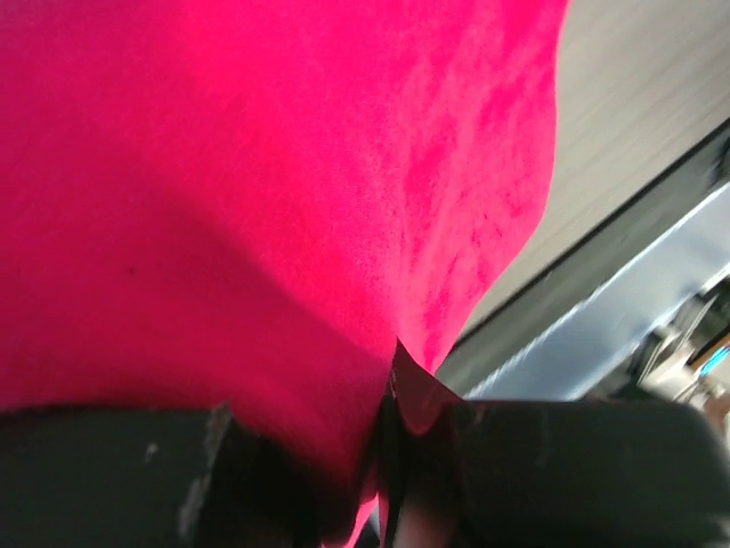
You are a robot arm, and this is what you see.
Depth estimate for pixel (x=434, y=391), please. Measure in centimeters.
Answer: About 9.0cm.
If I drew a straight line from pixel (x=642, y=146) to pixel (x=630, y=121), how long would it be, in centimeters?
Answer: About 4.5cm apart.
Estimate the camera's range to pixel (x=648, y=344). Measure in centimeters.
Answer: 85.6cm.
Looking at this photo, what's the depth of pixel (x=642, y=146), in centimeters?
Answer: Maybe 34.3cm.
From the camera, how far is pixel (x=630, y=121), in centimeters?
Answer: Looks like 30.9cm.
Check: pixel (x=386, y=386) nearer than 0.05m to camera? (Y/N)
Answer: N
